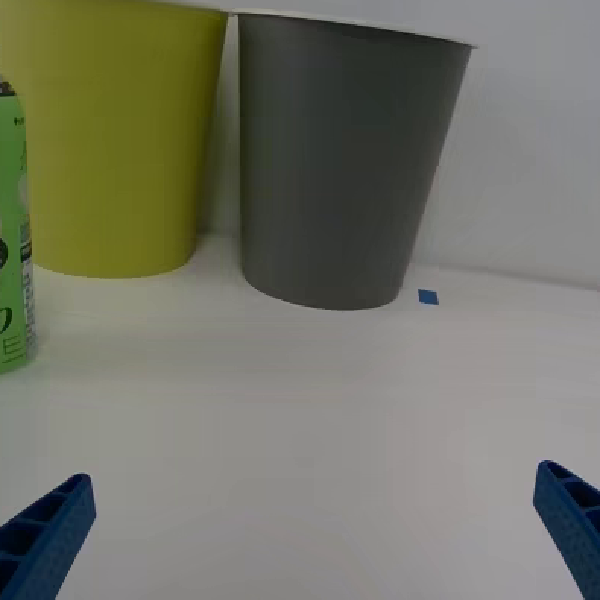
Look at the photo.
Estimate the gray bin @ column 341, row 154's real width, not how big it looks in the image. About 164 mm
From this vantage point, how far off is the gray bin @ column 341, row 154? About 464 mm
